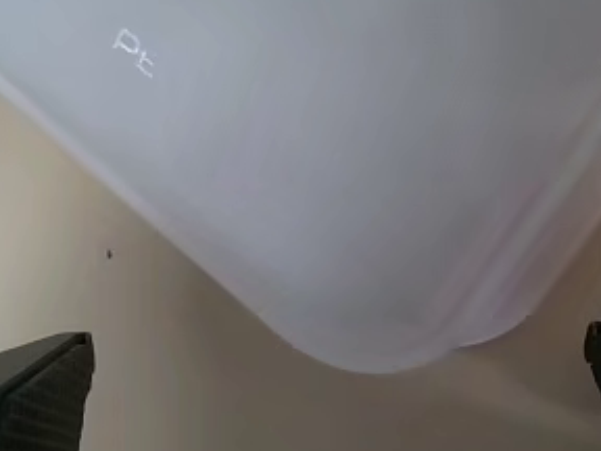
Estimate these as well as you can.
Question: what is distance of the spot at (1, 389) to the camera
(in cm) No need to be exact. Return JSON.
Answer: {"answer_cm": 7}

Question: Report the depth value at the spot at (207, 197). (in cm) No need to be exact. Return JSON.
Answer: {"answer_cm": 10}

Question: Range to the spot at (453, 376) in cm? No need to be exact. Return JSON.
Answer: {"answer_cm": 10}

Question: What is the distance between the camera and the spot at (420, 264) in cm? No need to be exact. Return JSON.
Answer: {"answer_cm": 10}

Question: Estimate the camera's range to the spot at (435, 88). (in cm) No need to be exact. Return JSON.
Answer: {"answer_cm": 9}

